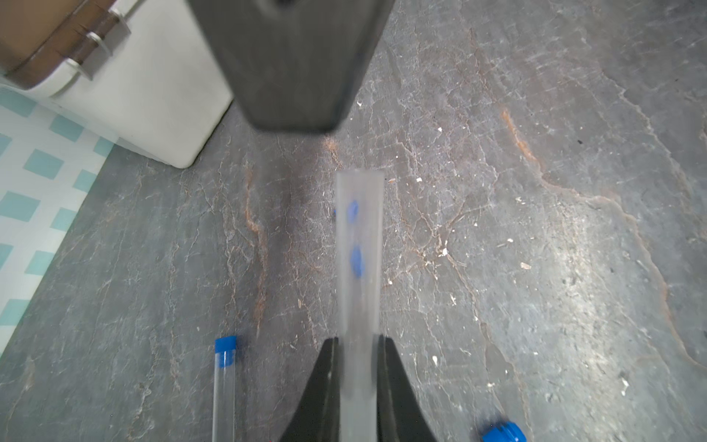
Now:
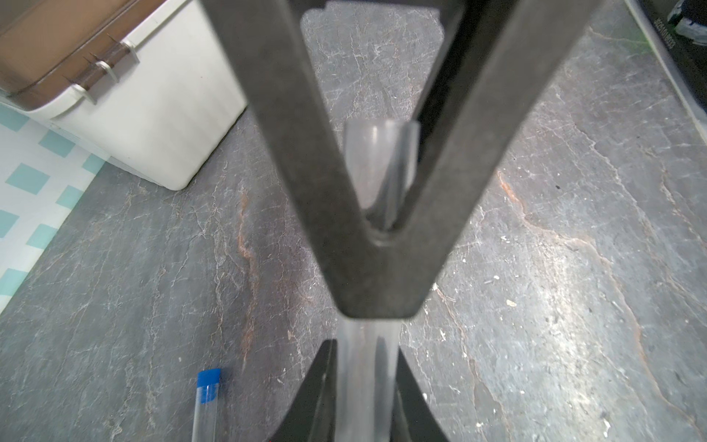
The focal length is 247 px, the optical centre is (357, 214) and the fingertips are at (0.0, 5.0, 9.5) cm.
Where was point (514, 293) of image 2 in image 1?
[529, 255]
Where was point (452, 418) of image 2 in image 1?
[462, 379]
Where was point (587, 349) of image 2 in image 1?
[606, 310]
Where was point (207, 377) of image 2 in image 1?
[223, 344]
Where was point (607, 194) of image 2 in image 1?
[636, 146]
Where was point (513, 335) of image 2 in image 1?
[527, 298]
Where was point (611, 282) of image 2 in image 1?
[636, 240]
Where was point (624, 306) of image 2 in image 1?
[650, 264]
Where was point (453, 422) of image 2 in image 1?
[463, 383]
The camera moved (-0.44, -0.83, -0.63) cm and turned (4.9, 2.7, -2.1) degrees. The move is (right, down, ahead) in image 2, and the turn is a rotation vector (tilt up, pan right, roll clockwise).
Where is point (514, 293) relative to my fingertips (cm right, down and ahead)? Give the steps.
Same point in image 1: (529, 255)
Lens distortion: small, but non-square pixels can throw off triangulation
Depth by eye ~ 18.6 cm
Right of the camera ~ 11.8 cm
Down from the camera ~ 5.6 cm
From the fingertips = (right, down, depth) - fingertips = (11.8, 5.6, 18.6) - (0.0, 5.0, 9.5) = (11.8, 0.6, 9.1) cm
Is that point where the fingertips would close? no
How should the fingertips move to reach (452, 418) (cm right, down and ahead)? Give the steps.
Same point in image 1: (462, 379)
Lens distortion: small
With the camera's turn undone = (462, 379) rotated by (-4.9, -2.7, 2.1) degrees = (448, 412)
Disparity in y = 412 - 418 = -6 px, too small to triangulate
Depth by eye ~ 16.2 cm
Right of the camera ~ 6.2 cm
Down from the camera ~ 12.5 cm
From the fingertips = (right, down, depth) - fingertips = (6.2, 12.5, 16.2) - (0.0, 5.0, 9.5) = (6.2, 7.5, 6.7) cm
Is that point where the fingertips would close? no
